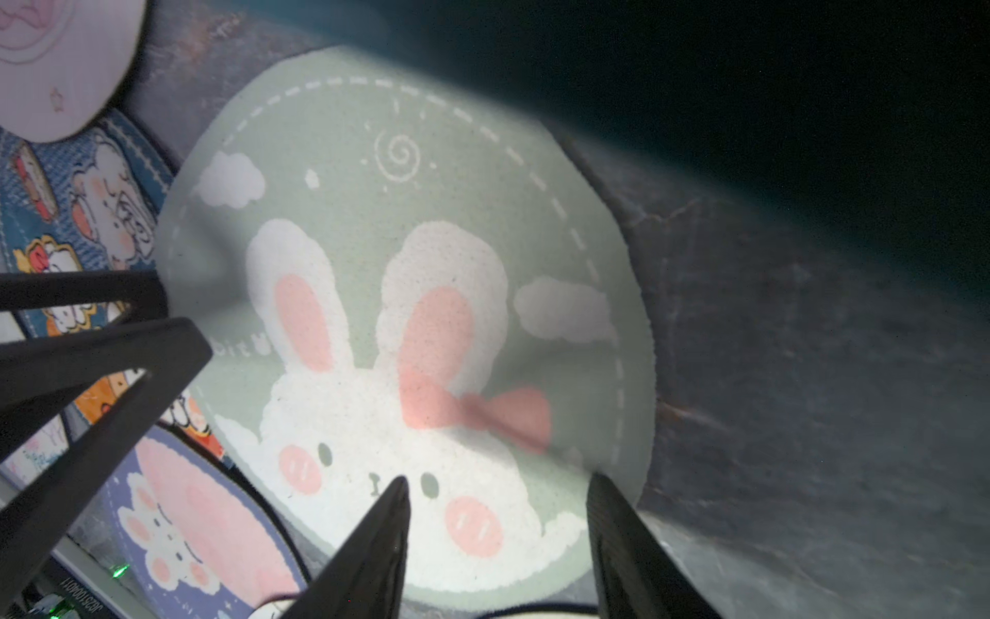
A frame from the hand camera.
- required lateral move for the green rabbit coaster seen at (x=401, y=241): left
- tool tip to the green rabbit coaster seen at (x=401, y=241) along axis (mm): 32
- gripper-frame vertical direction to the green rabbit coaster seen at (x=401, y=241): up
